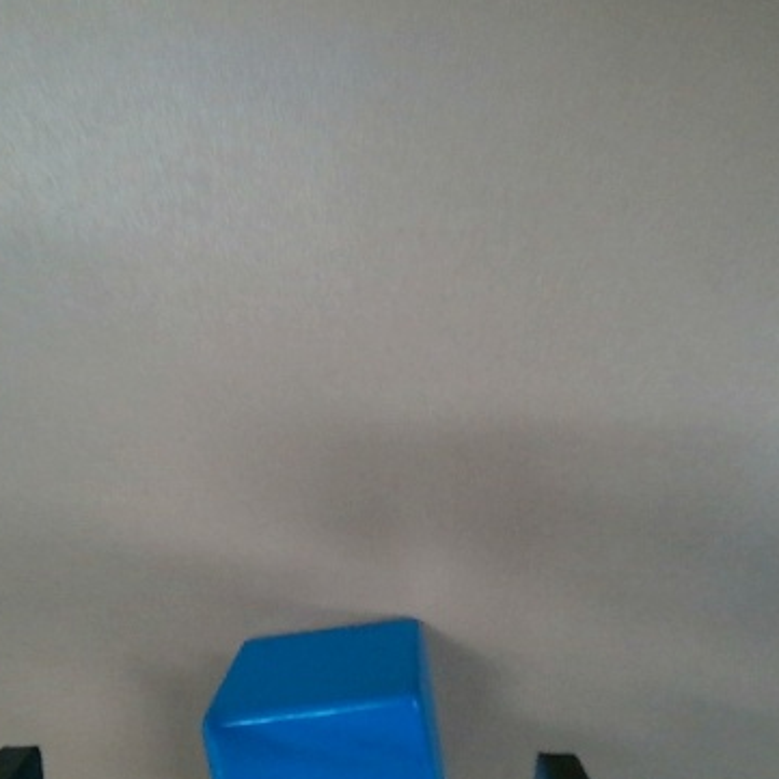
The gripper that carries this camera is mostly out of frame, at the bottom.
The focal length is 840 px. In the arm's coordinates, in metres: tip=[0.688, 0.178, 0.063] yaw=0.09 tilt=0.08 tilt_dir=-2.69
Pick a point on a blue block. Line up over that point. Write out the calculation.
Blue block: at (320, 736)
Where the gripper would land: (307, 736)
Gap right in the image: about 0.003 m
Gap up in the image: about 0.000 m
Image right, in the arm's axes = (cos(yaw), sin(yaw)) = (cos(0.09), sin(0.09)) = (0.996, 0.090)
Image up, in the arm's axes = (-sin(yaw), cos(yaw)) = (-0.090, 0.996)
Move = gap right * image right + gap up * image up = 0.003 * (0.996, 0.090) + 0.000 * (-0.090, 0.996) = (0.003, 0.000) m
Target = tip + move = (0.688, 0.178) + (0.003, 0.000) = (0.691, 0.178) m
Distance to move = sqrt(0.003^2 + 0.000^2) = 0.003 m
Lined up to begin with (within 0.02 m)? 0.003 < 0.02, so yes
